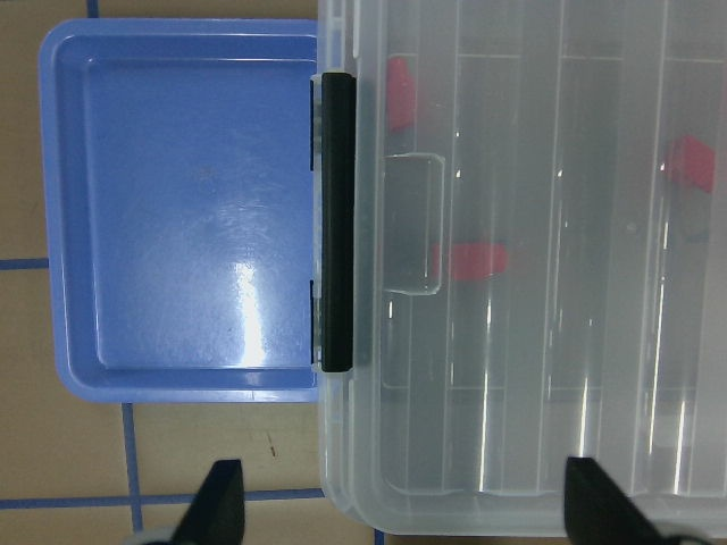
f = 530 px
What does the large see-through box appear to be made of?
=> It appears to be made of clear plastic.
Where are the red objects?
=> The red objects are inside the clear box, seen through its lid.
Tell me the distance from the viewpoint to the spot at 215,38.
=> 45.0 centimetres
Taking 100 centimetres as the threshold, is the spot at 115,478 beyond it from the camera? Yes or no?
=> no
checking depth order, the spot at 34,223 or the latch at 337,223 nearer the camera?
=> the latch at 337,223
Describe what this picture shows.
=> A blue tray and a closed clear plastic box with a black strip on its edge and red pieces inside sit side by side on a tan surface with blue lines, with dark gripper fingers at the bottom.
